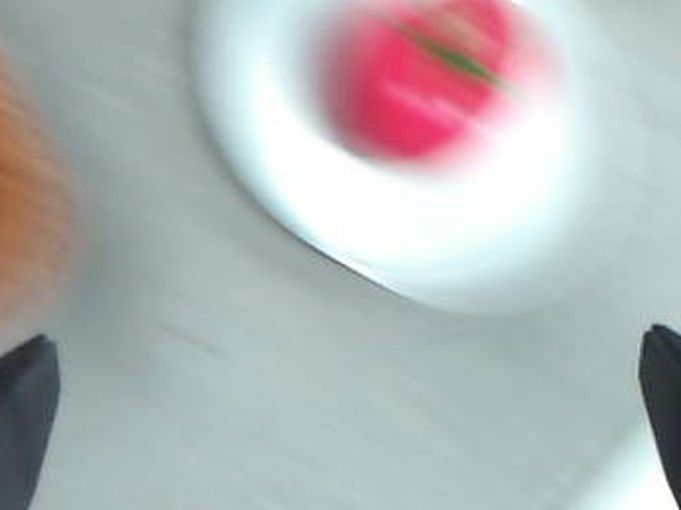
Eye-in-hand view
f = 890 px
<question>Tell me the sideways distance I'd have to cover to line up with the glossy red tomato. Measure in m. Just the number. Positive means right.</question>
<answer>0.026</answer>
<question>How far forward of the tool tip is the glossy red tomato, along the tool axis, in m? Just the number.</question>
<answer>0.244</answer>
